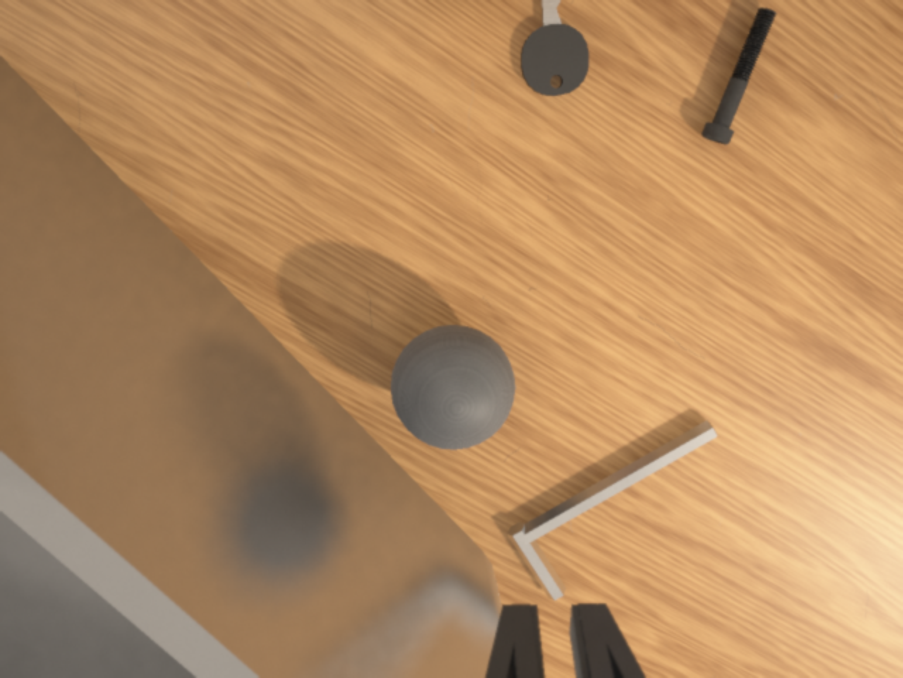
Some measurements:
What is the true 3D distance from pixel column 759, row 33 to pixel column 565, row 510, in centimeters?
around 16.9 cm
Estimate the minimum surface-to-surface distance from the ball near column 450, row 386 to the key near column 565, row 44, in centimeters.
around 7.6 cm
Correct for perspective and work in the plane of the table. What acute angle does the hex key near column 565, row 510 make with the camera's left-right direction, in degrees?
around 31°
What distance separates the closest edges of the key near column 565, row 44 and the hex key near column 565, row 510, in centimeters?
around 12.3 cm
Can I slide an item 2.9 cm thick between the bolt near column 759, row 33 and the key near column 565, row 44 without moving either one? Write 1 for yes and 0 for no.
1
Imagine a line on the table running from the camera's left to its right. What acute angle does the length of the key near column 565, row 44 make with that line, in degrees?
around 76°
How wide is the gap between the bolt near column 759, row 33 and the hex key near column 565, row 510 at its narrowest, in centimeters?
around 9.5 cm
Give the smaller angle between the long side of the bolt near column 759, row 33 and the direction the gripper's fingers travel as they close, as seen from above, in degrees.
around 70°
